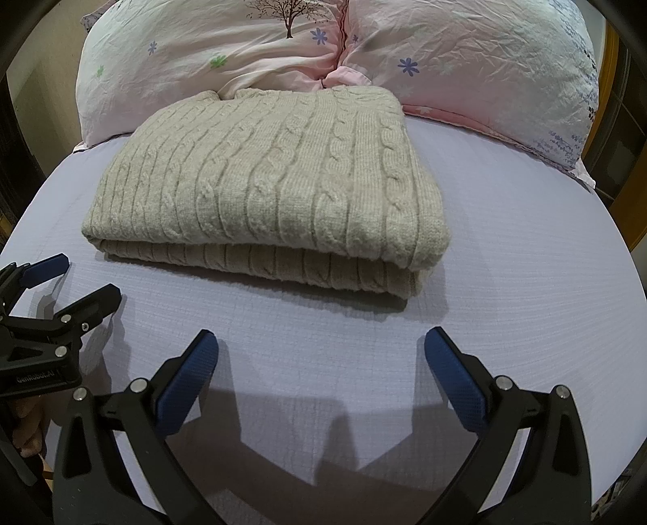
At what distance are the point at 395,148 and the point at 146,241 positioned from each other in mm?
215

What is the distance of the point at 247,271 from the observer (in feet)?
0.577

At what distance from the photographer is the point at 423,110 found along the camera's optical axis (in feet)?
1.173

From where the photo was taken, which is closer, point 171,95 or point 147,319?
point 147,319

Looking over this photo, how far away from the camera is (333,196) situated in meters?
0.127

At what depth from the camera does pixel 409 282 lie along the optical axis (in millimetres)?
152

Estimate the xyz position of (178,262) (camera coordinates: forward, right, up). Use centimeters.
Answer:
(18.5, -12.1, 0.5)

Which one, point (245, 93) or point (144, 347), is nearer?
point (144, 347)

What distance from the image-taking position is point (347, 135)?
0.524 ft

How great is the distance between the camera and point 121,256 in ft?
0.628

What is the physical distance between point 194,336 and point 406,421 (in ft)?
0.508

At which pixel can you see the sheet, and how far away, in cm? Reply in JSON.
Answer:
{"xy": [525, 242], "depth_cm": 21.4}

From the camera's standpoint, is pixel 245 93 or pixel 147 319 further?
pixel 245 93

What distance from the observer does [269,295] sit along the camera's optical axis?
179 mm

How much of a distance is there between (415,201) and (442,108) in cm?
37.1

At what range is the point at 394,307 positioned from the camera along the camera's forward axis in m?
0.173

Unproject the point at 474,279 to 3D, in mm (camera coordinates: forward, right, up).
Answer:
(187, 133, -9)

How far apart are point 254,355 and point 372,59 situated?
0.463 meters
